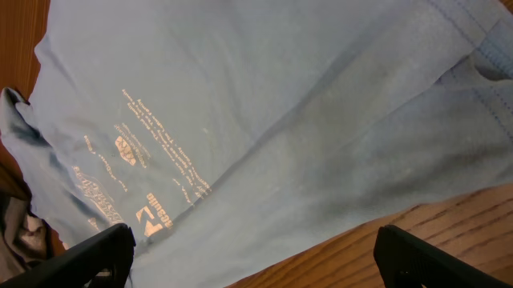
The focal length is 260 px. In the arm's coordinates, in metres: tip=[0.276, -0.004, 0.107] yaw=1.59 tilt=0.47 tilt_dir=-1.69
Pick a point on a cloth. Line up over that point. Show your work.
Cloth: pixel (239, 124)
Going straight down, the gripper lands at: (325, 140)
Offset right in the image ≈ -0.074 m
Offset up in the image ≈ 0.001 m
Image right, in the arm's axes = (cos(yaw), sin(yaw)) = (cos(1.59), sin(1.59)) = (-0.019, 1.000)
Image up, in the arm's axes = (-sin(yaw), cos(yaw)) = (-1.000, -0.019)
Move = offset right × image right + offset up × image up = -0.074 × (-0.019, 1.000) + 0.001 × (-1.000, -0.019) = (0.000, -0.074) m
Target = tip + move = (0.276, -0.004) + (0.000, -0.074) = (0.276, -0.078) m
Length of the move = √(0.000² + (-0.074)²) = 0.074 m
Lined up before the move (within 0.02 m)? 0.074 ≥ 0.02, so no
